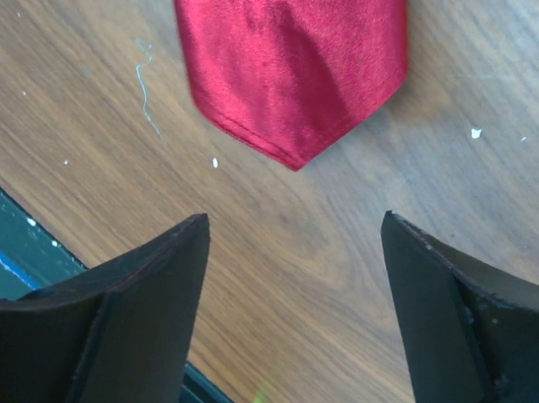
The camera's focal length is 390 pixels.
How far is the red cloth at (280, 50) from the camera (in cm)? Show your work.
Actual size ≈ 10.8 cm
Endpoints: (184, 50), (406, 50)
Size in pixels = 406 - 184 = 222 px
Depth = focal length × actual size / size in pixels = 390 × 10.8 / 222 = 19.0 cm
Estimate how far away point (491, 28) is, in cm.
16.3
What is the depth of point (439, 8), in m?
0.164
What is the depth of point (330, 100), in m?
0.188
